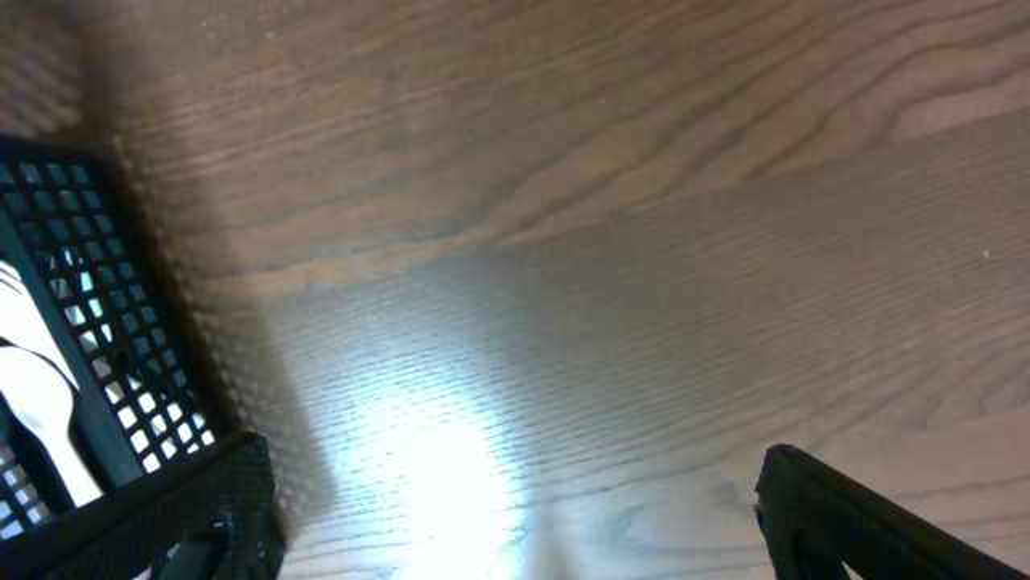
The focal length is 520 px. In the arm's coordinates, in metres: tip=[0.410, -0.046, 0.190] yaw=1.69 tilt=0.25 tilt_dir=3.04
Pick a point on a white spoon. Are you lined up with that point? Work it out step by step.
White spoon: pixel (34, 387)
Going straight down, the gripper lands at: (491, 285)
Offset right in the picture ≈ -0.253 m
Offset up in the picture ≈ -0.055 m
Picture right, in the arm's axes = (cos(yaw), sin(yaw)) = (cos(1.69), sin(1.69)) = (-0.119, 0.993)
Picture up, in the arm's axes = (-sin(yaw), cos(yaw)) = (-0.993, -0.119)
Move = offset right × picture right + offset up × picture up = -0.253 × (-0.119, 0.993) + (-0.055) × (-0.993, -0.119) = (0.085, -0.245) m
New position = tip + move = (0.410, -0.046) + (0.085, -0.245) = (0.495, -0.291) m
Distance to move = √(0.085² + (-0.245)²) = 0.259 m
Lined up (within 0.02 m)? 0.259 ≥ 0.02, so no
